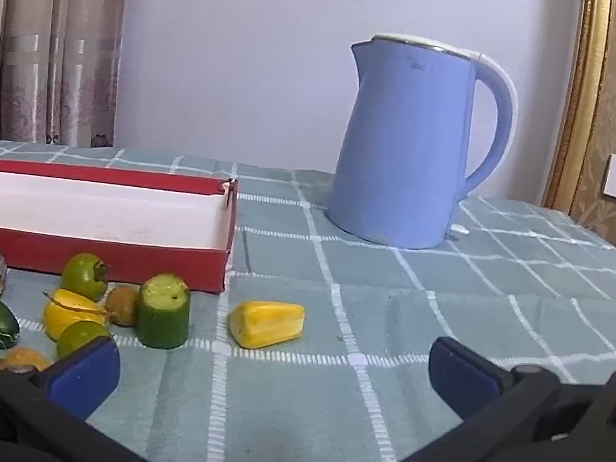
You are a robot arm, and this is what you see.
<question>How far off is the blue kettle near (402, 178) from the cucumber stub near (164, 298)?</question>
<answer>31.4 cm</answer>
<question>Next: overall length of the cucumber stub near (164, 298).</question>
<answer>4.8 cm</answer>
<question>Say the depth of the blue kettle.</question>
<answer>49.5 cm</answer>
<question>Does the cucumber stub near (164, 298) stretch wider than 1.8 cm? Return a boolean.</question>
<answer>true</answer>
